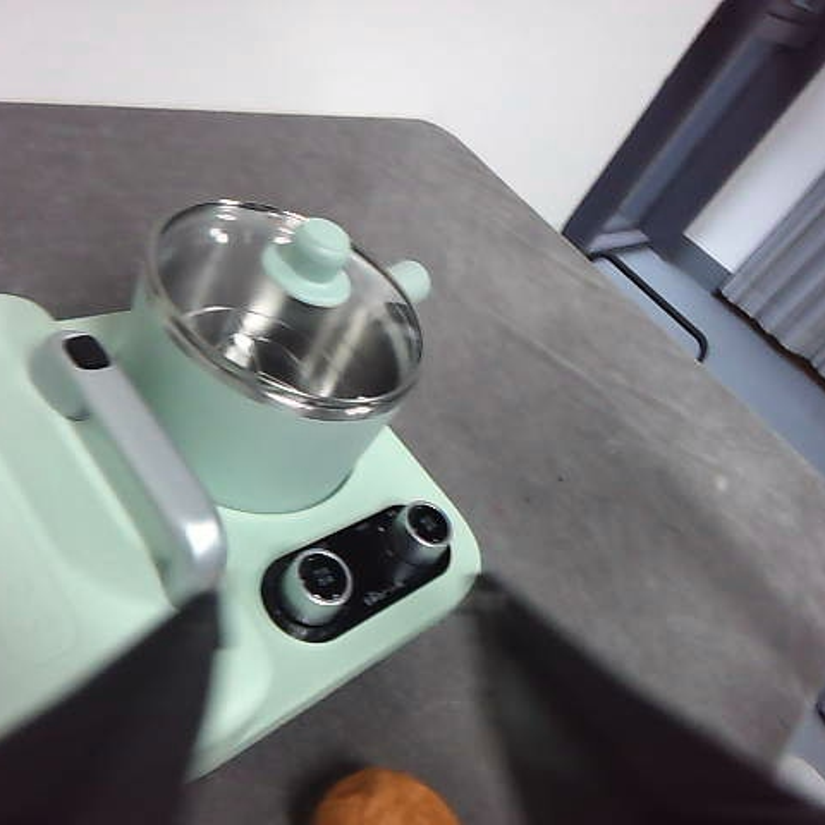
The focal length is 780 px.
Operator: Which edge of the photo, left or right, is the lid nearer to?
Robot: left
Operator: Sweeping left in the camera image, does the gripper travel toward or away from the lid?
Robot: toward
